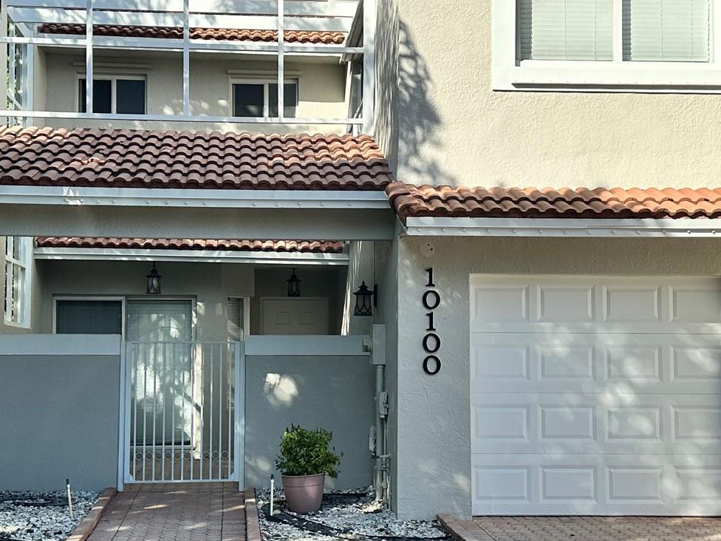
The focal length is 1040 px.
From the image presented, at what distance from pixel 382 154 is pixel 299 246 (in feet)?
13.8

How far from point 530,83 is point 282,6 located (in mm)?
3849

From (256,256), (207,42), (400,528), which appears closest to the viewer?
(400,528)

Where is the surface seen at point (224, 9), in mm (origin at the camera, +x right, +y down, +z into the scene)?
(-1879, -3616, 14399)

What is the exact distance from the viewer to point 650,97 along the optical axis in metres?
11.3

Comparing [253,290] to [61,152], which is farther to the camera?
[253,290]

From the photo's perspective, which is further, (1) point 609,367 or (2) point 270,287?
(2) point 270,287

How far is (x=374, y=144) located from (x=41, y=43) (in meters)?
4.60

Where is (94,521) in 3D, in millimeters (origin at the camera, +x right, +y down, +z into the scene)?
(-2731, 2571, 10529)

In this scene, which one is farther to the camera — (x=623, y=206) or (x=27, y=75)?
(x=27, y=75)

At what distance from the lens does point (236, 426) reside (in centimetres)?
1325

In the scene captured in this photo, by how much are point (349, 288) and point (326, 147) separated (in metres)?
3.93

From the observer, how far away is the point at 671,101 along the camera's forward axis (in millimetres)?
11311

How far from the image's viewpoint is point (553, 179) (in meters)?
11.2

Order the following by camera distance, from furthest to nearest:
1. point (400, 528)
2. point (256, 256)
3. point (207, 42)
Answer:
1. point (256, 256)
2. point (207, 42)
3. point (400, 528)

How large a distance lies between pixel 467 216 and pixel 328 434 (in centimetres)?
322

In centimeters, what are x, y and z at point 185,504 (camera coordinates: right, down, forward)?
(-205, 275, 1209)

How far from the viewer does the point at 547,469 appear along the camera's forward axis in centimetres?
1123

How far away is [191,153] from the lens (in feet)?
40.3

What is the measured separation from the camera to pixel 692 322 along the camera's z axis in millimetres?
11446

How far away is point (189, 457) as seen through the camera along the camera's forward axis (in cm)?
1590

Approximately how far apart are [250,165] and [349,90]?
5362 mm

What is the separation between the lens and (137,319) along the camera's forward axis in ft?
58.0
